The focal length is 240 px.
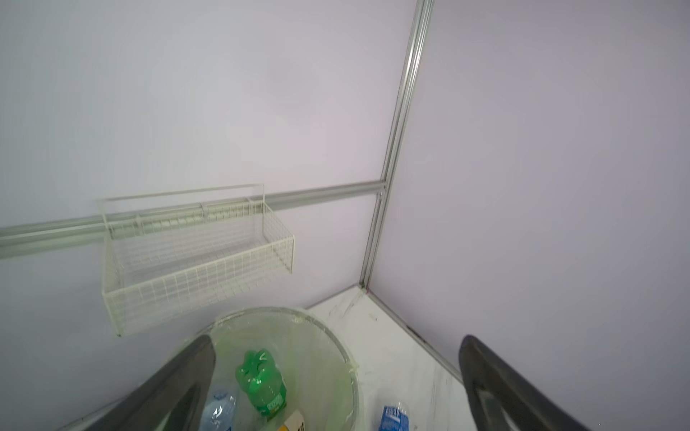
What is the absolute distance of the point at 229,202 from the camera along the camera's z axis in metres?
0.514

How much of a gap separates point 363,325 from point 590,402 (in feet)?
1.747

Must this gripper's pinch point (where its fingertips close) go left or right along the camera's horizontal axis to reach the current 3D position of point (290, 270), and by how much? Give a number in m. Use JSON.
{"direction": "left", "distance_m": 0.094}

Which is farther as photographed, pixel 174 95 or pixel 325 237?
pixel 325 237

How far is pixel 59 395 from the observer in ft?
1.495

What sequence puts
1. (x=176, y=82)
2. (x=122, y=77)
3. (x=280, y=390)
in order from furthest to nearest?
(x=280, y=390)
(x=176, y=82)
(x=122, y=77)

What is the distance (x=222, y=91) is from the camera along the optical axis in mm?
435

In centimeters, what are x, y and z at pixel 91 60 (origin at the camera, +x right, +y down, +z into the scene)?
(-33.4, -19.2, 32.6)

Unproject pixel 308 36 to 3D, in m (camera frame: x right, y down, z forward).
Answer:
(-0.062, -0.334, 0.494)

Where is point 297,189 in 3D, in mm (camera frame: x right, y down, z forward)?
(-107, -55, 619)

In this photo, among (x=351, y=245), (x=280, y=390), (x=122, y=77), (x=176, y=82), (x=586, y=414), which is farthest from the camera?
(x=351, y=245)

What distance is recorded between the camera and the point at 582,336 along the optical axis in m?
0.511

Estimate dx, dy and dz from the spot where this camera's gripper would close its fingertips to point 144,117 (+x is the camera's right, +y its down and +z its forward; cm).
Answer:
(-30.5, -19.1, 28.7)

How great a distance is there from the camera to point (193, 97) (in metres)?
0.412

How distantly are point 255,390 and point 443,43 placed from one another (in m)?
0.834

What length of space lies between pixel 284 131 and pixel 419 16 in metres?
0.482

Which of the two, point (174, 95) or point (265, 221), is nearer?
point (174, 95)

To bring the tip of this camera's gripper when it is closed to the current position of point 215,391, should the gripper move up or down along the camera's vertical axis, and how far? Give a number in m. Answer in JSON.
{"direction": "down", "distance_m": 0.223}

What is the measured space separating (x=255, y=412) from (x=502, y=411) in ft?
1.577

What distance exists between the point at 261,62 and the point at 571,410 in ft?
3.148

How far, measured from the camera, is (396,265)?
866 mm

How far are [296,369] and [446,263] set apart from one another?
50.0 centimetres

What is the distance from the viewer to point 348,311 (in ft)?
2.703

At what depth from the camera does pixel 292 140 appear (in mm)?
560

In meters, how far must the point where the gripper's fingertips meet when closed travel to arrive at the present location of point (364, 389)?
0.638

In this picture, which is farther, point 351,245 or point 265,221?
point 351,245

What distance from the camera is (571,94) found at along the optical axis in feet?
1.537
